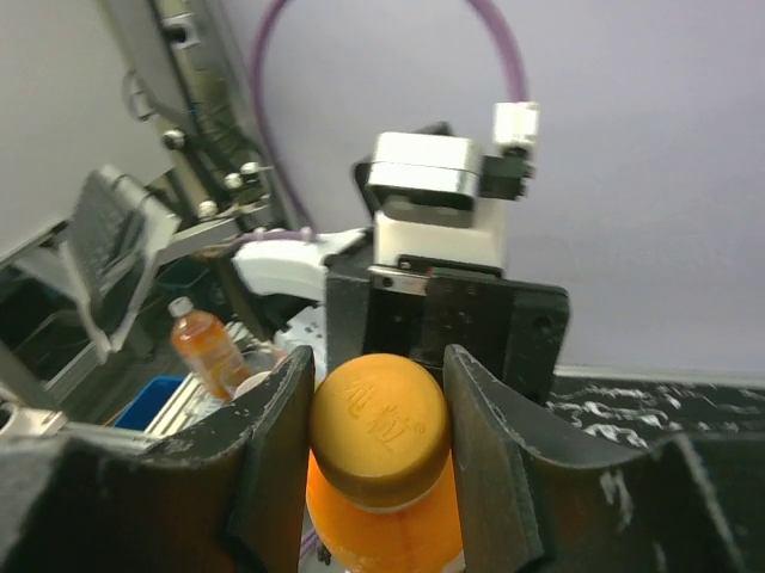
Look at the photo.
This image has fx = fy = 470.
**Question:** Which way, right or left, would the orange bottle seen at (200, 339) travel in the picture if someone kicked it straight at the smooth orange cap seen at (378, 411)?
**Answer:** right

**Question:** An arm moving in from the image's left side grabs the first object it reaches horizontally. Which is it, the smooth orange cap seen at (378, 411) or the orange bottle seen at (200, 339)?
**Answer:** the orange bottle

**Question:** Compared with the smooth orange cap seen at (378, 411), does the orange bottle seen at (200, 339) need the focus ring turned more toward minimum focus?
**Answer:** no

